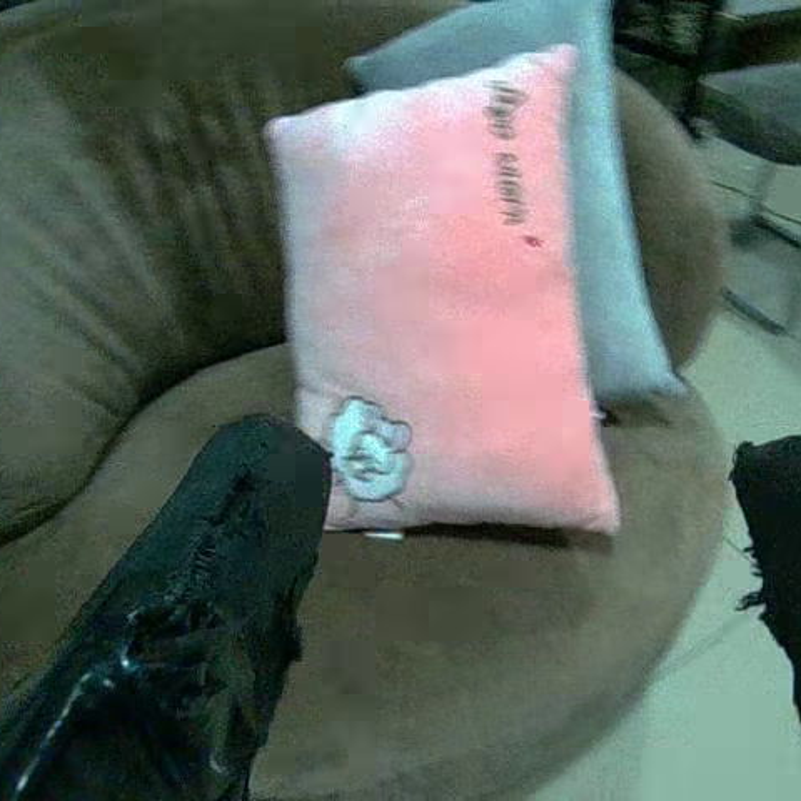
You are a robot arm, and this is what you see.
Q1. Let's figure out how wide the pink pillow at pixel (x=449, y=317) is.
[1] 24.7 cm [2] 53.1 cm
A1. 1

